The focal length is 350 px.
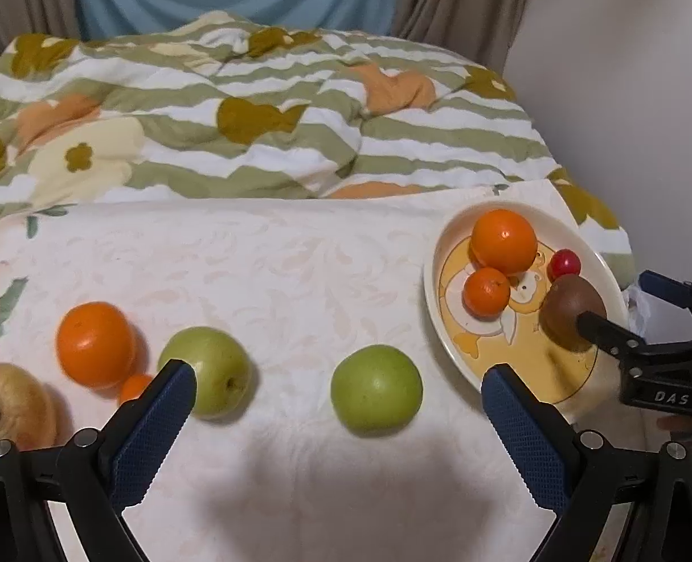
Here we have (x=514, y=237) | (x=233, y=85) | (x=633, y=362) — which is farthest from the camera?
(x=233, y=85)

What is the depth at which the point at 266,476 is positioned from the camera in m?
0.18

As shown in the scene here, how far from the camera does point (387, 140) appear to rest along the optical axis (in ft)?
2.22

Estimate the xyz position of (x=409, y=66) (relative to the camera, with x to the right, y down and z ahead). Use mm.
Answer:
(181, -599, 842)

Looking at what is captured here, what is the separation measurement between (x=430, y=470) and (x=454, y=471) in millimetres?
17

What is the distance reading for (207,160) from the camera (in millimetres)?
576

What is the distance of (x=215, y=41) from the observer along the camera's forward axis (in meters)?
0.79

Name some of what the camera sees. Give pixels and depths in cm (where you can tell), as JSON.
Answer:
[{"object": "green apple", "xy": [376, 389], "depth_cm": 17.9}, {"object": "small tangerine", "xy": [135, 387]}, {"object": "yellowish apple", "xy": [9, 410]}]

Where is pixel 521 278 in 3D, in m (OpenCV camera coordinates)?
(0.154, -0.001, 0.279)

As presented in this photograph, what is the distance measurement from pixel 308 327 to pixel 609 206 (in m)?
0.87

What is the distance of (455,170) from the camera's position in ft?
1.89

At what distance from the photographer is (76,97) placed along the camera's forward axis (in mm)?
548

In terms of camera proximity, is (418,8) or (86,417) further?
(418,8)

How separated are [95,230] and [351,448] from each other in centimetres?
28.1

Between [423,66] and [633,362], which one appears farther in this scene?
[423,66]

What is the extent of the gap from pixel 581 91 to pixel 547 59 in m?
0.20

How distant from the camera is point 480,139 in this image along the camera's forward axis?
2.287 ft

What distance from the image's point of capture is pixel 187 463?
181 mm
